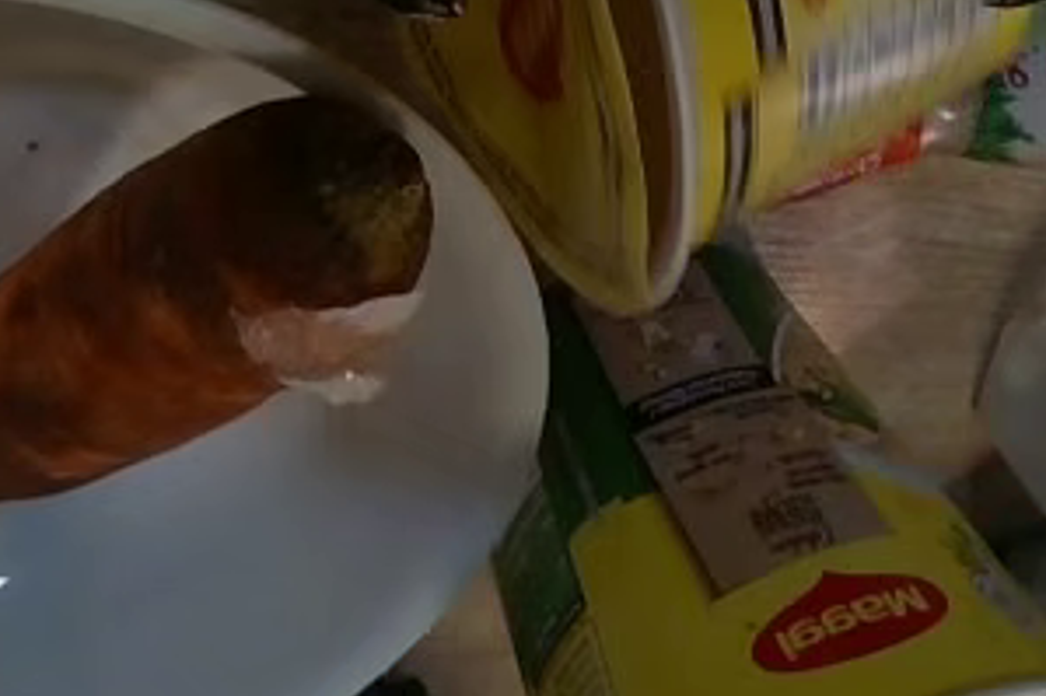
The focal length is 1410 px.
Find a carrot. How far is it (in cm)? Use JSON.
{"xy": [204, 285], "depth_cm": 13.8}
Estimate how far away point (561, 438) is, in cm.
22.8
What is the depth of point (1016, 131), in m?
0.212
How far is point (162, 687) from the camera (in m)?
0.218
